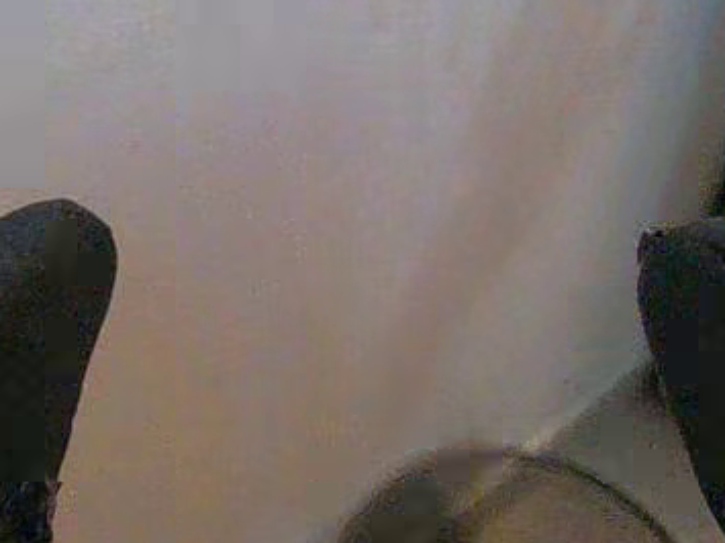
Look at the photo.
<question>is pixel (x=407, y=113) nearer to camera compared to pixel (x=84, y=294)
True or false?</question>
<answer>False</answer>
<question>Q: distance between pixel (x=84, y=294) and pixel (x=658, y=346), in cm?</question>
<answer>7</answer>
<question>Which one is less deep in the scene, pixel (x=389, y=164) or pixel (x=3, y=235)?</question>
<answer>pixel (x=3, y=235)</answer>
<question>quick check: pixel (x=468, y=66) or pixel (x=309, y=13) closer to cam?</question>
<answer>pixel (x=309, y=13)</answer>
